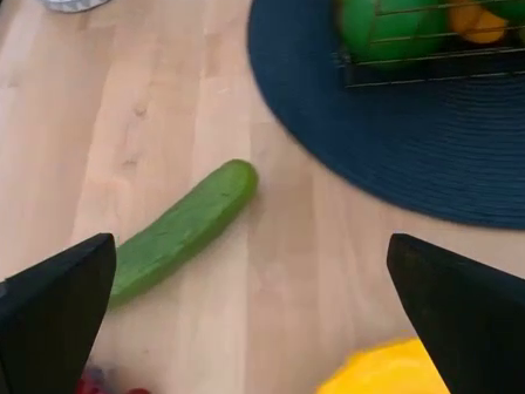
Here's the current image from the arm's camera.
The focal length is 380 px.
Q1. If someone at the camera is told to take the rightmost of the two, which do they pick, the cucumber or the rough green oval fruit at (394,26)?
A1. The rough green oval fruit.

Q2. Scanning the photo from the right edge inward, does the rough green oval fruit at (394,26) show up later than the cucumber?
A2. No.

